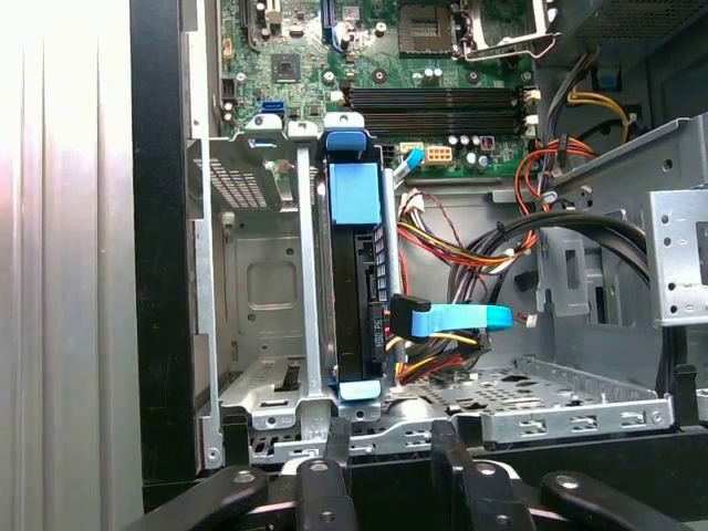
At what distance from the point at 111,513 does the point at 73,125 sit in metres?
0.29

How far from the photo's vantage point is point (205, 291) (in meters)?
0.17

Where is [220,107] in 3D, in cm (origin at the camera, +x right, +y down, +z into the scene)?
(-9.9, -12.1, 32.3)

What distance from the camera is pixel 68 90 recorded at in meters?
0.33

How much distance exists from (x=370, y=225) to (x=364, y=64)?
0.675ft

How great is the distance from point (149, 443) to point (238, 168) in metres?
0.14

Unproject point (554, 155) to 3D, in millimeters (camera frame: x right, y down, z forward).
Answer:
(154, -89, 334)

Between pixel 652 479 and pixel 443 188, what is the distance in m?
0.24

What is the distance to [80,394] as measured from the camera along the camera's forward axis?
1.051ft

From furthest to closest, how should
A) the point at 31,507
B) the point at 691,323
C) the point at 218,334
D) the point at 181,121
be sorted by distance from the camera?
the point at 31,507, the point at 218,334, the point at 691,323, the point at 181,121

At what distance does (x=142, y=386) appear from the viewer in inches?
6.23

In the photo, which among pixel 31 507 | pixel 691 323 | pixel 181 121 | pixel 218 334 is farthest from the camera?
pixel 31 507

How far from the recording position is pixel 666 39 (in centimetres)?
33.6

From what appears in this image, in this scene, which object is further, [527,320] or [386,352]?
[527,320]

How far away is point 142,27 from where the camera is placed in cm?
16.7

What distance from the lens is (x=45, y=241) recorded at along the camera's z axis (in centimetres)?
32.6

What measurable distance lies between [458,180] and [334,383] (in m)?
0.22

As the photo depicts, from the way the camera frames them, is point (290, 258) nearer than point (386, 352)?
No

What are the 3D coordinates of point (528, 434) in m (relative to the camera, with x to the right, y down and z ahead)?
(0.071, 0.066, 0.177)

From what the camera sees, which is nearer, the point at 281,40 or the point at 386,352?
the point at 386,352

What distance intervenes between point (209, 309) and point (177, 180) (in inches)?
1.98

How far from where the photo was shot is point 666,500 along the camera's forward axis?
17.5cm

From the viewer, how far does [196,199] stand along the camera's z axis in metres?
0.17
